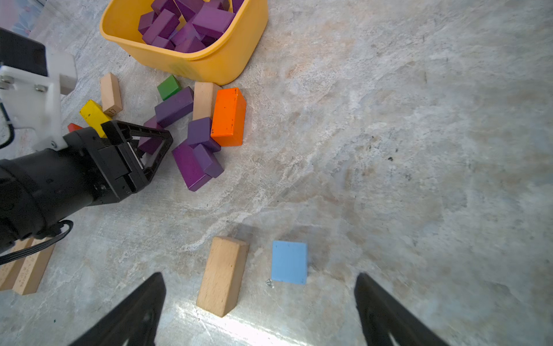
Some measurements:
(1) Which half of the picture would contain the green block at (170, 87), left or right, after a flip that keeps the top and bottom edges where they are?
Solution: right
(2) Which edge should a side-to-side scan start from, right or left, if the green block at (170, 87) is meant to come ahead of the blue block at (289, 270)?
Solution: left
(3) If a flash went off at the camera, which object would its light reach first, the blue block at (289, 270) or the green block at (170, 87)?
Solution: the blue block
(4) Suppose one were moved onto the camera's line of sight to the other, both keeping their distances. Which of the green block at (170, 87) or the blue block at (289, 270) would be blocked?
Solution: the green block
